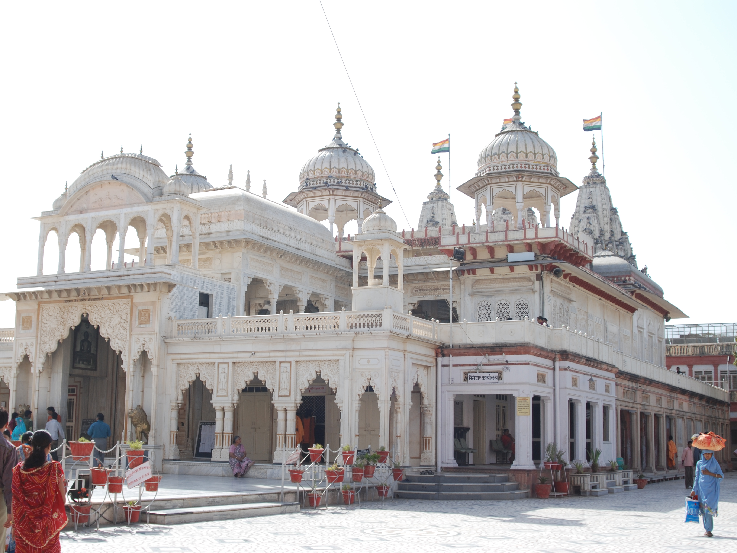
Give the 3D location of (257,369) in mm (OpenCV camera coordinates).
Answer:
(-2898, 2429, 23329)

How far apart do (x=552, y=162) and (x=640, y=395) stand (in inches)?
356

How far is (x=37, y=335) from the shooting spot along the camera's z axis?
1021 inches

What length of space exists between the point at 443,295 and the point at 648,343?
14.5 m

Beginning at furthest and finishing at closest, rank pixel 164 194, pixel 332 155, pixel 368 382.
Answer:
pixel 332 155 > pixel 164 194 > pixel 368 382

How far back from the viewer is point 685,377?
3909 cm

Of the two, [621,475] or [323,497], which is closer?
[323,497]

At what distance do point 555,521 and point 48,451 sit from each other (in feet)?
33.5

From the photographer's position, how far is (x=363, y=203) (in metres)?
39.3

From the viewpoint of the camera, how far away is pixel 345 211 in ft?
131

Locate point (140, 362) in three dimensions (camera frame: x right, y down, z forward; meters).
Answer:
(-6.38, 2.42, 24.99)

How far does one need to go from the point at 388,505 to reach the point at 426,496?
6.20 feet

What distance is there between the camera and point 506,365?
22993 mm

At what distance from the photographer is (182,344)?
24.3m

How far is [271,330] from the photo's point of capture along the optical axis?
2324cm

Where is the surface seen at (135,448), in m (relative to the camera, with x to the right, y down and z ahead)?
(-4.74, 3.49, 18.17)

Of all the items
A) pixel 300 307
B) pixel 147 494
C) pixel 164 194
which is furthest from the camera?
pixel 300 307

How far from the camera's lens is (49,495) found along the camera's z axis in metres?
8.49

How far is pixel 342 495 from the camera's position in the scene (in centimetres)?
1901

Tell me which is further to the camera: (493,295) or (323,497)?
(493,295)

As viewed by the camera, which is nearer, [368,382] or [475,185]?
[368,382]

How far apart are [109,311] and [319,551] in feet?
49.5

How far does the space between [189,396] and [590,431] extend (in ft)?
43.6
